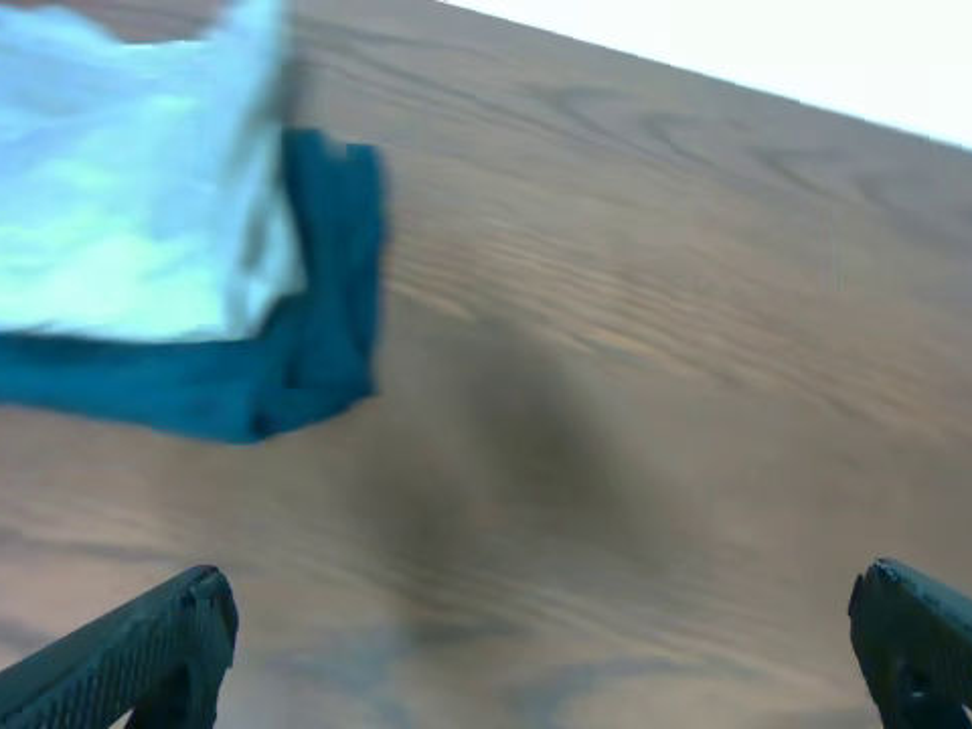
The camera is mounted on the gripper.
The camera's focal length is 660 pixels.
Approach-axis distance from fingertips to the cloth at pixel (69, 235), please.
0.241 meters.
How far in front of the tool tip does the dark garment at pixel (223, 391) sit along the gripper's axis, ignoring sideways offset?
0.220 meters.
In which lateral direction, left or right, does the cloth at pixel (69, 235) sit relative to the gripper?
Left.
In this picture, the dark garment at pixel (223, 391) is left of the gripper or right?
Left.
